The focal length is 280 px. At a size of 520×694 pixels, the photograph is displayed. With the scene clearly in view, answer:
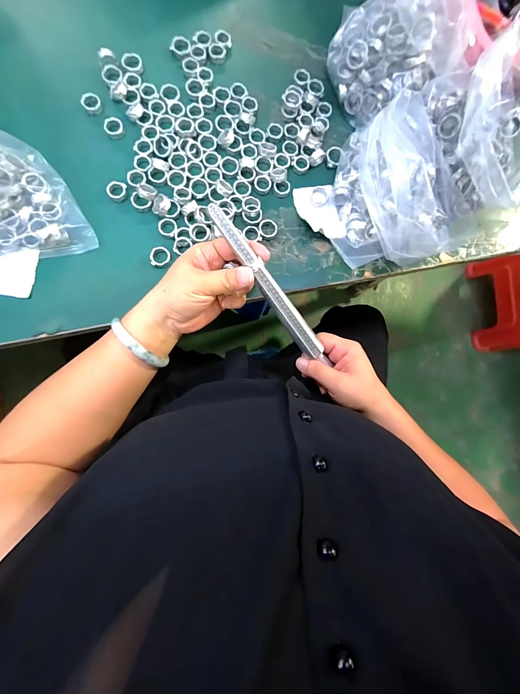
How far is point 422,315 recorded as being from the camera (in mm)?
1142

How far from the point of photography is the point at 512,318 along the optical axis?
1.013m

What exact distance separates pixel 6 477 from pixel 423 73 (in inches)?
22.59

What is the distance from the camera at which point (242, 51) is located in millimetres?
360

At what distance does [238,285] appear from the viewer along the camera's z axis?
253mm

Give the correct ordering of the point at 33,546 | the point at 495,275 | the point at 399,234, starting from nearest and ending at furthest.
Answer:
the point at 33,546, the point at 399,234, the point at 495,275

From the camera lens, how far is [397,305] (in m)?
1.117

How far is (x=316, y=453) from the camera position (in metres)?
0.193

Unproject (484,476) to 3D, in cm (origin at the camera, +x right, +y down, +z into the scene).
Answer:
(91.8, 52.9, 113.2)

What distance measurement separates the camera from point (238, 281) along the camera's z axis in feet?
0.826

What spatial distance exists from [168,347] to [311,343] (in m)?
0.151

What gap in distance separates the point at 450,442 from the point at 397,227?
1168 mm

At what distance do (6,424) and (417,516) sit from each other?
0.335 metres

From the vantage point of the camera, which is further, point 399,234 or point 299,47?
point 299,47

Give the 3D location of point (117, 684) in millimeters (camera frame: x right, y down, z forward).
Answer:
(-56, 132, 108)

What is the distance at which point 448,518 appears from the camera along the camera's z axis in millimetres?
180

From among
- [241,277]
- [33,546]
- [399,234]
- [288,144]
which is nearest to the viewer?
[33,546]

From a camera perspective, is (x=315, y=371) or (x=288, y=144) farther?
(x=288, y=144)

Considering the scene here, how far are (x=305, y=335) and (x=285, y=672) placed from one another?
23.5 cm

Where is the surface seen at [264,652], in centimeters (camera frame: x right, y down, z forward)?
(0.2, 13.5, 12.2)

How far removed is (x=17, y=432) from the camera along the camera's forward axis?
23.9 centimetres

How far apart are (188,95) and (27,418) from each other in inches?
15.75
